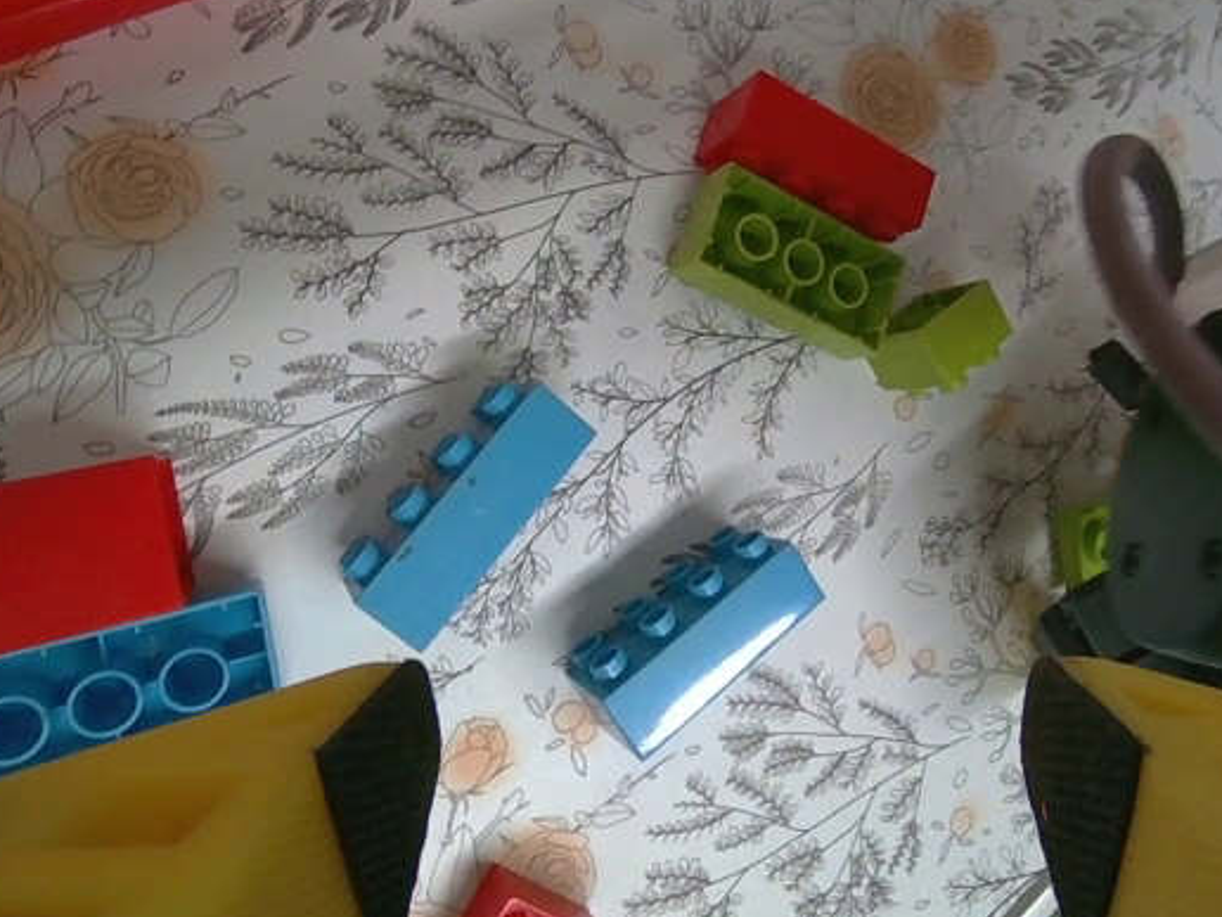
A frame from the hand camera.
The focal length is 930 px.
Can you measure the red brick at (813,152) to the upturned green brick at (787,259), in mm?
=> Roughly 32 millimetres.
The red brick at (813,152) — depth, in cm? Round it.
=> Close to 26 centimetres.
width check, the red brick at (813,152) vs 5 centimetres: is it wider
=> Nope.
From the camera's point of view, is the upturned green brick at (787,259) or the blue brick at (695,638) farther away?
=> The farther one is the upturned green brick.
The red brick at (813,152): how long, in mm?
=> I make the red brick at (813,152) about 69 millimetres.
